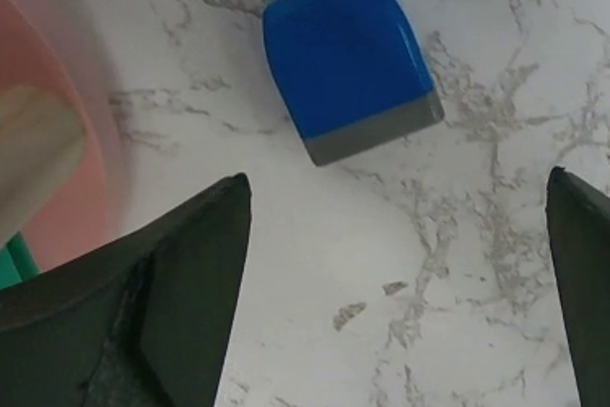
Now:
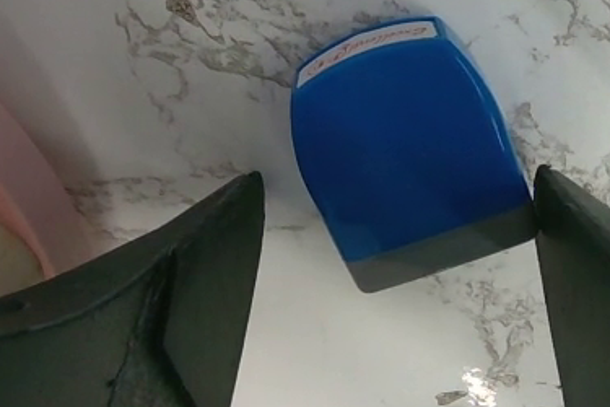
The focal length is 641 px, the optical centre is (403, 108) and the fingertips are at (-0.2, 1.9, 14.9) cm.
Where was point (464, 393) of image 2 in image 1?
[405, 283]
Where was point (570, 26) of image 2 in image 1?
out of view
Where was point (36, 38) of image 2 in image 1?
out of view
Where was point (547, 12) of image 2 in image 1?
out of view
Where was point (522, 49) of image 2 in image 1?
out of view
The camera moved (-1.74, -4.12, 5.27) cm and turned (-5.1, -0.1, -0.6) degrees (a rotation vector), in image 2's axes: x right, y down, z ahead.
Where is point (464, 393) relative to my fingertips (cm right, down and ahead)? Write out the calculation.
Match in image 1: (405, 283)
Lens distortion: small
With the camera's turn undone = (405, 283) rotated by (5.1, 0.1, 0.6) degrees = (405, 223)
Disparity in y = 223 - 393 = -170 px
Pixels from centre = 223 - 108 = 115 px
Depth = (focal length · move down - pixels from centre · move ahead) / disparity = (641 · (-4.12) - 115 · 5.27) / (-170) = (-2640.92 - 606.05) / (-170) = -3246.97 / (-170) = 19.1 cm
Right of the camera = (x - centre x) · depth / focal length = (464 - 403) · 19.1 / 641 = 1.8 cm
Down from the camera = (y - centre y) · depth / focal length = (393 - 108) · 19.1 / 641 = 8.5 cm
Offset = (right, down, depth) - fingertips = (1.8, 8.5, 19.1) - (-0.2, 1.9, 14.9) = (2.0, 6.6, 4.2) cm
If I closed now, would that point be between the fingertips? no
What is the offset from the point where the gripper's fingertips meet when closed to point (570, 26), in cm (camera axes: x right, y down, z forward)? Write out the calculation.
Match in image 1: out of view, so can't triangulate
Depth by eye ≈ 14.0 cm
Right of the camera = (x - centre x) · depth / focal length = (570 - 403) · 14.0 / 641 = 3.6 cm
Down from the camera = (y - centre y) · depth / focal length = (26 - 108) · 14.0 / 641 = -1.8 cm
Offset = (right, down, depth) - fingertips = (3.6, -1.8, 14.0) - (-0.2, 1.9, 14.9) = (3.8, -3.7, -0.9) cm
If I closed now, would that point be between the fingertips? no
